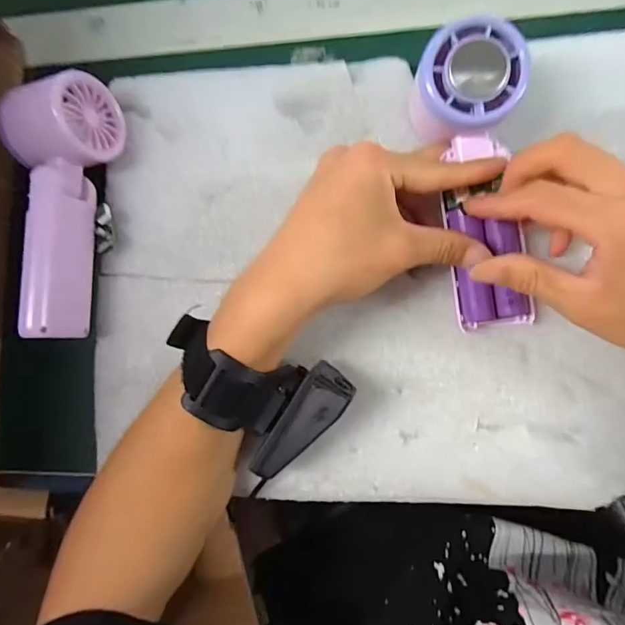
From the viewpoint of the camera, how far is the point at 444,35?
0.226 metres

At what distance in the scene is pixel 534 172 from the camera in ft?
0.720

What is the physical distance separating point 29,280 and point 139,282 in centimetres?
6.2

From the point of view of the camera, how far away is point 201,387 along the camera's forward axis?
0.226 m

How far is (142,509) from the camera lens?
0.778 feet

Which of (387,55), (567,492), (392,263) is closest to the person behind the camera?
(392,263)

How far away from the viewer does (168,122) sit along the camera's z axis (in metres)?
0.304

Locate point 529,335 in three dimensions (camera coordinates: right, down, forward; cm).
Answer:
(13.0, 1.3, 26.8)

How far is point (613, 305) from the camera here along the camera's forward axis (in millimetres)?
205

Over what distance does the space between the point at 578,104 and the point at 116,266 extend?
0.314 metres

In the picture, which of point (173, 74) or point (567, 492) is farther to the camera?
point (173, 74)

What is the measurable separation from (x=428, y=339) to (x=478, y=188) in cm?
9.4

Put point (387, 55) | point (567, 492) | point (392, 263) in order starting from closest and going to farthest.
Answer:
1. point (392, 263)
2. point (567, 492)
3. point (387, 55)

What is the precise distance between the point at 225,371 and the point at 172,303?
9.1 centimetres

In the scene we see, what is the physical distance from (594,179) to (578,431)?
0.143 meters

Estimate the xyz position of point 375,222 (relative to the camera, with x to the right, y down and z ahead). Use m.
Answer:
(0.032, -0.045, 0.222)

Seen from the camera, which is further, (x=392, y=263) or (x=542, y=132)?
(x=542, y=132)

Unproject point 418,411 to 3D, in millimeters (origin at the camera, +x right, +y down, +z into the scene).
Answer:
(64, 59, 276)

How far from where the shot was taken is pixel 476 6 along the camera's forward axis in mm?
287

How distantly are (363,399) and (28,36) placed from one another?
1.187ft

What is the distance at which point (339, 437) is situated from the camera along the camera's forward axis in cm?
28.2

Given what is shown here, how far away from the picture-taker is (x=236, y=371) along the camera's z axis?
9.06 inches

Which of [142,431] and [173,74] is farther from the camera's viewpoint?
[173,74]
